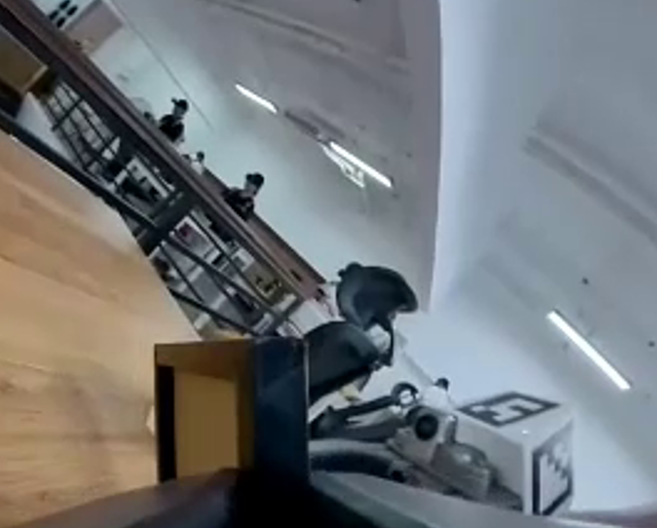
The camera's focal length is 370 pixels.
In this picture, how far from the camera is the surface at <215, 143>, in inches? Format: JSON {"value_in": 212}
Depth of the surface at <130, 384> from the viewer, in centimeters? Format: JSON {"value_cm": 36}
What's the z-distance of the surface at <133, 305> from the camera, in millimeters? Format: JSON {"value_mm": 544}
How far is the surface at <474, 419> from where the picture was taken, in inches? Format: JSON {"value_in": 9}
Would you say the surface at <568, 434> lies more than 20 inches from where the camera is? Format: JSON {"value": false}
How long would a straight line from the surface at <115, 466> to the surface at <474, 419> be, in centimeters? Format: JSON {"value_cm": 27}
